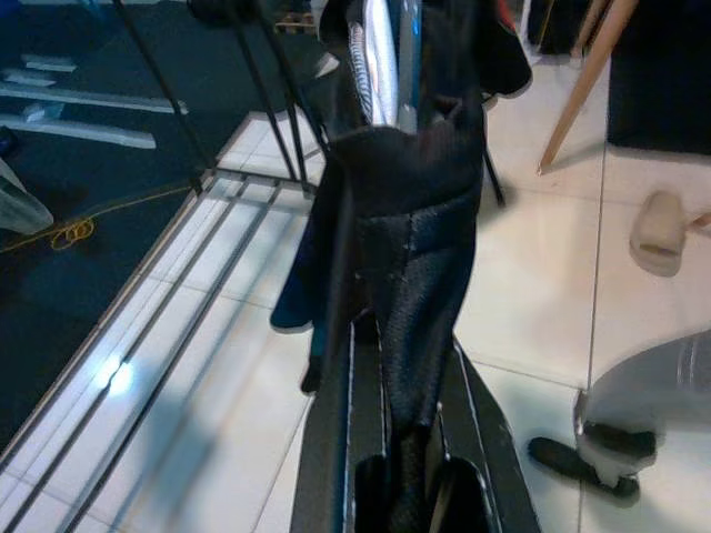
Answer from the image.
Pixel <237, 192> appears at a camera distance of 1300 mm.
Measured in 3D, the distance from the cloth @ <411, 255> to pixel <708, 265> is 1242 mm.
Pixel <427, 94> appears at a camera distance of 101 mm.
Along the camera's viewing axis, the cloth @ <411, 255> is 76 mm out.
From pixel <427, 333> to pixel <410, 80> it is 60 mm.
